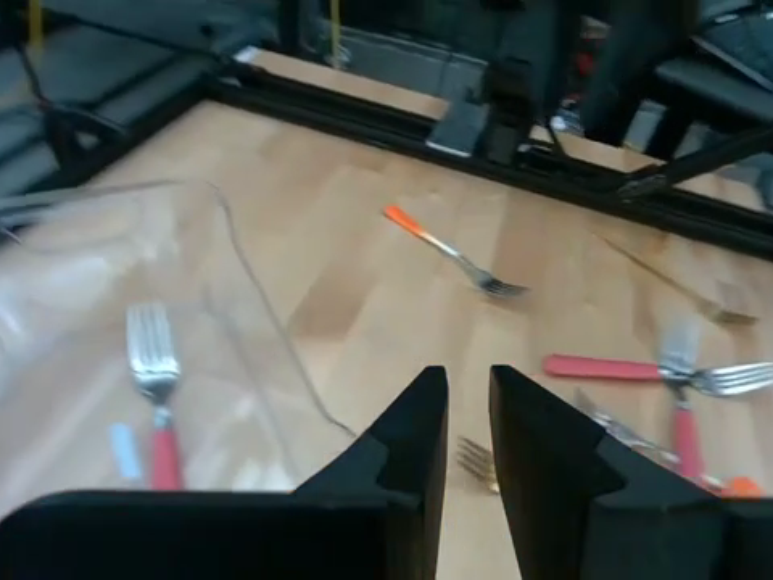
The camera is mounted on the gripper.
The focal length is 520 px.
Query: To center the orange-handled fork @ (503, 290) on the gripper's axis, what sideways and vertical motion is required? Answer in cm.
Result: The gripper should go 6.6 cm to the right and 10.2 cm down.
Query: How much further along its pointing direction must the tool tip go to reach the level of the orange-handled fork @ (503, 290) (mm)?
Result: About 350 mm along the axis.
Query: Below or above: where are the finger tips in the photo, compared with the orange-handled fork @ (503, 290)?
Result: The finger tips appear below the orange-handled fork @ (503, 290) in the photo.
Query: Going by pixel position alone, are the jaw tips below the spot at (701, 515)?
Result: No.
